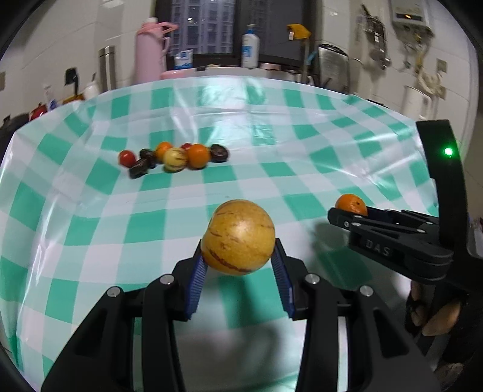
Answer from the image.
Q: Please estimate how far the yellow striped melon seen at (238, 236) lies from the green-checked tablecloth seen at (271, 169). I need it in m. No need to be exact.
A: Close to 0.27m.
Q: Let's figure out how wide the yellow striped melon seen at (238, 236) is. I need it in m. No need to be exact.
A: 0.04m or so.
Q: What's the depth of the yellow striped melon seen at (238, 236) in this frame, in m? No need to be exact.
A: It's about 0.10m away.
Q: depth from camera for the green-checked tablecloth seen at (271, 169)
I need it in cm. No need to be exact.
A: About 35cm.
